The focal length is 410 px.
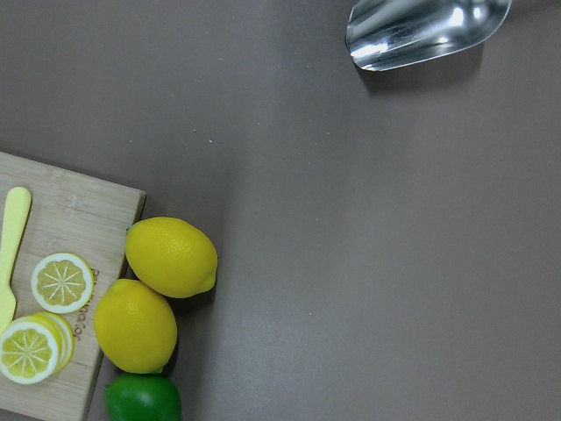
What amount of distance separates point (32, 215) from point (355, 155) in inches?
12.71

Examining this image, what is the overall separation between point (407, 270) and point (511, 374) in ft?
0.489

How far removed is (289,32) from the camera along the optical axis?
412mm

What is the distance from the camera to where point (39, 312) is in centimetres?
39.1

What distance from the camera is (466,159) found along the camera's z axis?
1.348 feet

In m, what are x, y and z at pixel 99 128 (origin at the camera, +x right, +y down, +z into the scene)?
(-0.185, -0.082, 0.411)

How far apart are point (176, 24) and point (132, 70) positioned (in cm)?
6.4

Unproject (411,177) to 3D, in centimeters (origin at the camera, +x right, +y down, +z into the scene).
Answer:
(13.2, -3.2, 41.1)

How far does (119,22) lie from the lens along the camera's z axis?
0.412 metres

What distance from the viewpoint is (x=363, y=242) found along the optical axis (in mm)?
410

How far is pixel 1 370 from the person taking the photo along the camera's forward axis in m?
0.376

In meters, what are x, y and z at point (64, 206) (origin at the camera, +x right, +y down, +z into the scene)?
(-0.211, -0.003, 0.394)

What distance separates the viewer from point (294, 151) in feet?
1.349

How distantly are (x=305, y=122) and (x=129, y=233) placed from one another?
0.660 ft

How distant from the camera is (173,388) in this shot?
38.5cm

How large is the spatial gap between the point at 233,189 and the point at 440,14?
0.262 meters

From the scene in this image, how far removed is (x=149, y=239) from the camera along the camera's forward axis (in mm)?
355

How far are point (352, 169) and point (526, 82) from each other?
19.9 cm
